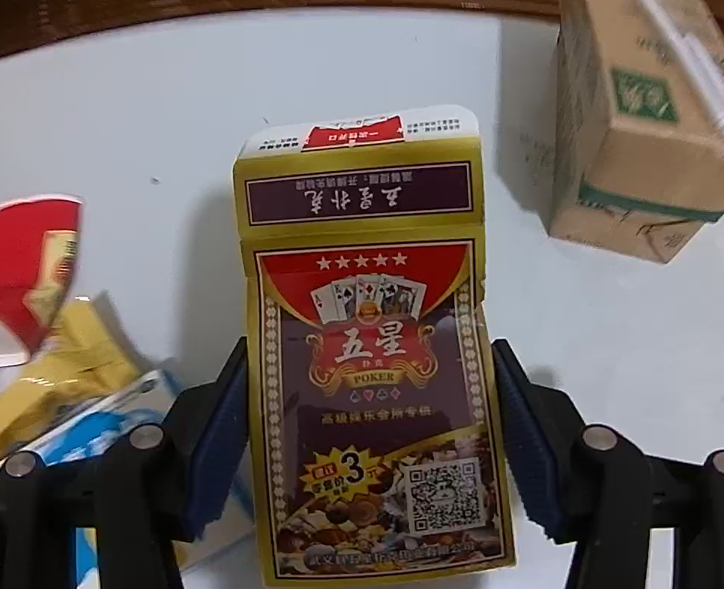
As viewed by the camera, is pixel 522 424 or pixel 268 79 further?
pixel 268 79

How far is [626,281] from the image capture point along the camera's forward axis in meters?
0.16

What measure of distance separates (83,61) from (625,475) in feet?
1.13

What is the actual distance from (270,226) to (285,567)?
0.08 meters

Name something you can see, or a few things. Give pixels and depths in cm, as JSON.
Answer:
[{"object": "brown cardboard box", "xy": [639, 115], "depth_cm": 9.6}, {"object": "yellow playing-card box", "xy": [369, 355], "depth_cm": 10.6}]

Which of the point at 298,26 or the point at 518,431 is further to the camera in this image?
the point at 298,26

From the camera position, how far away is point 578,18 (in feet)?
0.42

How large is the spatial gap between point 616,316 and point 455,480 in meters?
0.10

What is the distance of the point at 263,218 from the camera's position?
0.11 meters

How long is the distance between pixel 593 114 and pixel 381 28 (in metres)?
0.16

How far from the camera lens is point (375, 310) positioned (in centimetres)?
10.9

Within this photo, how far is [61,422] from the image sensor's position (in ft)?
0.41

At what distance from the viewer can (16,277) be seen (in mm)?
157

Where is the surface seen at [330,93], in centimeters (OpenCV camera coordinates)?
(-1.5, -9.5, 20.6)

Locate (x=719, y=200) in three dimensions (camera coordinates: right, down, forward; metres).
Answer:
(0.106, -0.024, 0.105)

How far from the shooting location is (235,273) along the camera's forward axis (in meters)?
0.17

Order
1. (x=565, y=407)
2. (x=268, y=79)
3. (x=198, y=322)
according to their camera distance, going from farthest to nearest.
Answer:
(x=268, y=79) → (x=198, y=322) → (x=565, y=407)

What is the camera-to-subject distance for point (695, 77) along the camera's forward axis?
95 mm
